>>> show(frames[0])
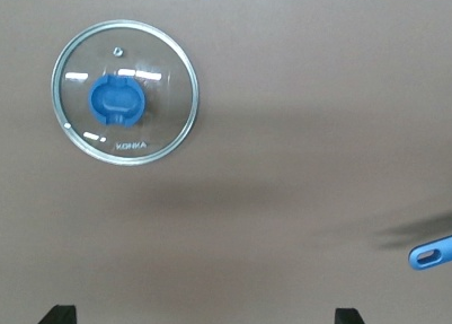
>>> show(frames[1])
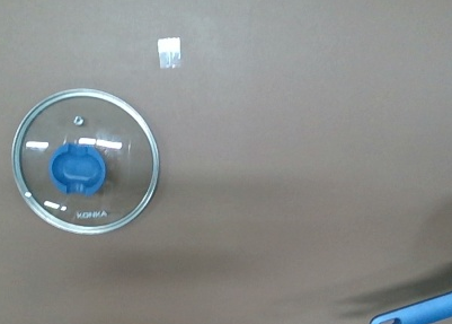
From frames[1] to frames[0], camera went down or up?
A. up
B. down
B
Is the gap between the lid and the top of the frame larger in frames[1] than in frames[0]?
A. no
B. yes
B
